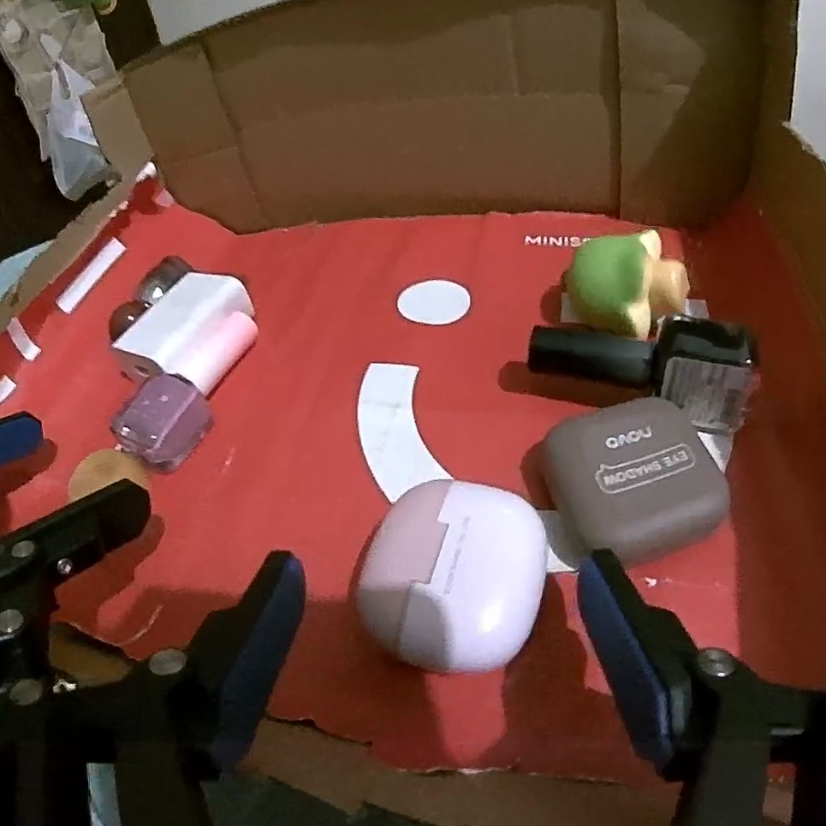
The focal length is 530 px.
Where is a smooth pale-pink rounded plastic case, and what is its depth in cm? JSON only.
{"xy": [450, 583], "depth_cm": 12.0}
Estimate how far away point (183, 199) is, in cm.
29.5
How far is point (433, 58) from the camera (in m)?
0.207
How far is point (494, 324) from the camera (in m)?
0.214
